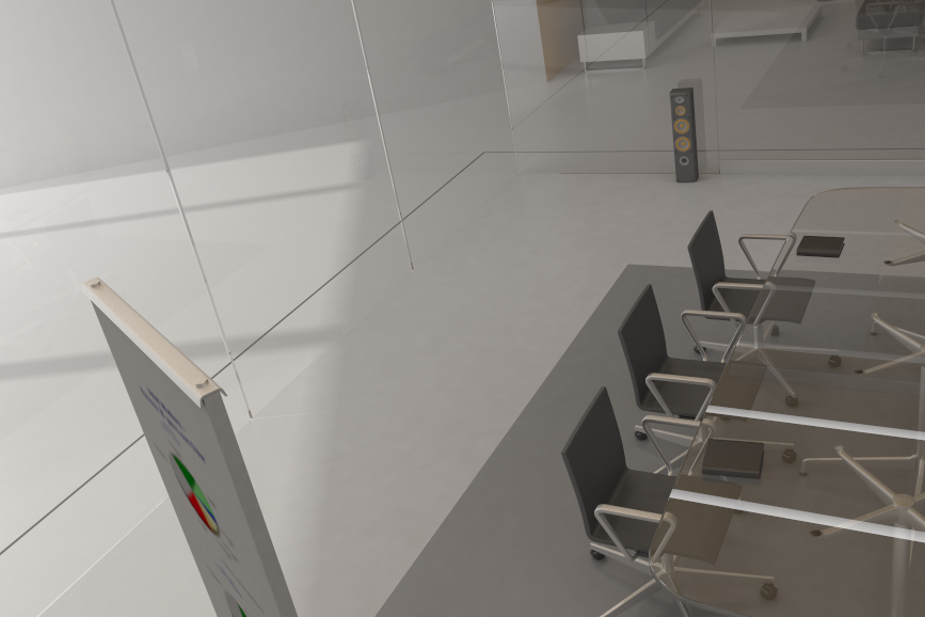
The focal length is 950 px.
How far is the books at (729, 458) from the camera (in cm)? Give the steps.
Edges: (704, 456), (763, 461)
True span ≈ 19.7 cm
Span in the image = √((763 - 704)² + (461 - 456)²) = 59 px
Depth = focal length · true span / span in the image = 950 · 19.7 / 59 = 317.2 cm
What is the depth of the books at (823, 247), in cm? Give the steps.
Edges: (798, 245), (843, 247)
True span ≈ 20.7 cm
Span in the image = √((843 - 798)² + (247 - 245)²) = 45 px
Depth = focal length · true span / span in the image = 950 · 20.7 / 45 = 437.0 cm
